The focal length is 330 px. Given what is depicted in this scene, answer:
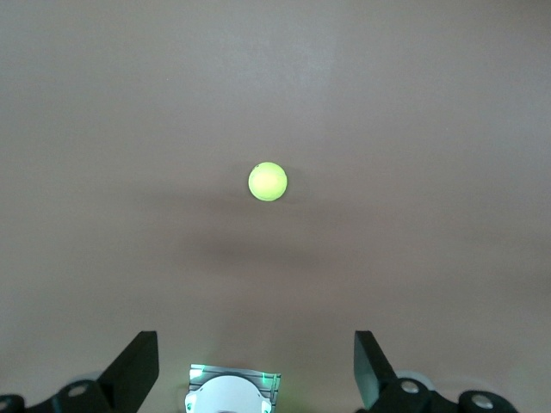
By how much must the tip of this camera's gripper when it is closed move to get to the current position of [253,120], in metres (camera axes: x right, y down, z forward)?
(-0.031, -0.215, 0.401)

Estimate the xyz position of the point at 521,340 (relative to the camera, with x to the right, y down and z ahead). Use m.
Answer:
(0.518, 0.277, 0.705)

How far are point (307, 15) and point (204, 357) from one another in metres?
0.669

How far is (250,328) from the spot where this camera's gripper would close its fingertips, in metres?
0.545

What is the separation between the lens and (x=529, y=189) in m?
0.613

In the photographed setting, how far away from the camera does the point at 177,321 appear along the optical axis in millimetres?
668

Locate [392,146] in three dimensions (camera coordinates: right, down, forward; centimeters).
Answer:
(20.0, -11.2, 58.4)

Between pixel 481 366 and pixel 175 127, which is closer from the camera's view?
pixel 175 127

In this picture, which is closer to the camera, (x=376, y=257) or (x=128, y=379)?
(x=128, y=379)

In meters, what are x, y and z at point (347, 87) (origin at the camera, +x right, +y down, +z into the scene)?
(0.115, -0.205, 0.554)

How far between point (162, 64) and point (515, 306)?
81.6 cm

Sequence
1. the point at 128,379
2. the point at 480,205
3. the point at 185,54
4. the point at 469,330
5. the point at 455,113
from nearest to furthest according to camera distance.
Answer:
the point at 128,379 → the point at 185,54 → the point at 455,113 → the point at 480,205 → the point at 469,330

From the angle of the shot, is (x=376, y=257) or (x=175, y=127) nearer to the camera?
(x=175, y=127)

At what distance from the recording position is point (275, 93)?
0.554m

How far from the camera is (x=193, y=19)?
1.703 feet

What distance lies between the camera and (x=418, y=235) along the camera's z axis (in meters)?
0.632

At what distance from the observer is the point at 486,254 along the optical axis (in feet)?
2.121

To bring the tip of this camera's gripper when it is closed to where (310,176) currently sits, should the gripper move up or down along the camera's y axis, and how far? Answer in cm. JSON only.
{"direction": "up", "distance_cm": 12.2}

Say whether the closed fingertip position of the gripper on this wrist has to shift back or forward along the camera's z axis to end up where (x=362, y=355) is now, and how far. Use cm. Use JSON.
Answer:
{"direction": "back", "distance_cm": 3.2}

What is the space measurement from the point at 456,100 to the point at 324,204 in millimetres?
287

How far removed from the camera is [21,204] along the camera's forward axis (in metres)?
0.592

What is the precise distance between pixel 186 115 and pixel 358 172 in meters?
0.314

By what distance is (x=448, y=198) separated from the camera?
61.3 centimetres

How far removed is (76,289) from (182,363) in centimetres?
26.1

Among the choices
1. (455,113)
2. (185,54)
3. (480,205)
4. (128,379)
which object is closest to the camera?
(128,379)

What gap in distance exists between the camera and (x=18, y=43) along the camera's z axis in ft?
1.710

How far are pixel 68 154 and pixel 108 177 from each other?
0.249ft
